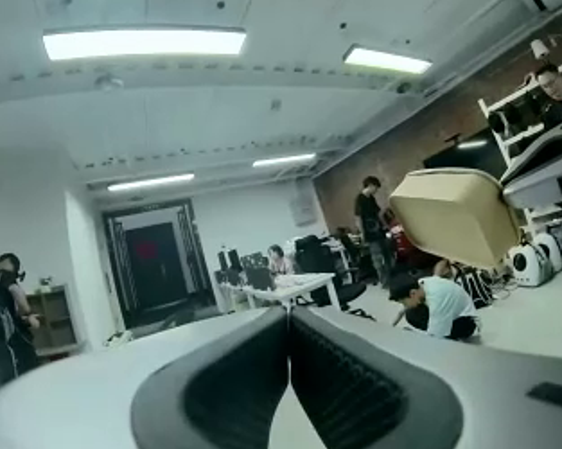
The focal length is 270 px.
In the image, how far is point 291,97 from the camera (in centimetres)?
320.2

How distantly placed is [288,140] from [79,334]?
13.807ft

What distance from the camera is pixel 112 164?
3619 mm

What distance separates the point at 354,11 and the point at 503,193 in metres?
2.521

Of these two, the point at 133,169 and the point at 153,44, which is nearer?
the point at 153,44

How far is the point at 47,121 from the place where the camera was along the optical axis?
2.166 m

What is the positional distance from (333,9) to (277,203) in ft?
14.067

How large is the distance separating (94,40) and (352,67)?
2734 millimetres

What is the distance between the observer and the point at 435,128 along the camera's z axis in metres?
3.756

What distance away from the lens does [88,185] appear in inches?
156.74

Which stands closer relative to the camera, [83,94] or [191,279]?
[83,94]

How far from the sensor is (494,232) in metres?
0.243

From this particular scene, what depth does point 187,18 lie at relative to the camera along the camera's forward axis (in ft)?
5.168

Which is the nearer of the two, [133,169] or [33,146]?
[33,146]

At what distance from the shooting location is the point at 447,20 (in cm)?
218.3

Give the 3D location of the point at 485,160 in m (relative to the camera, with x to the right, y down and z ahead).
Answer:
(2.750, -0.753, 3.046)

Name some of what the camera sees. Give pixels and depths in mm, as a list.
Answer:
- container (458, 216): 266 mm

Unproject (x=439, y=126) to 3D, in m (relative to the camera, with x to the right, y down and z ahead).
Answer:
(2.499, -1.460, 3.693)
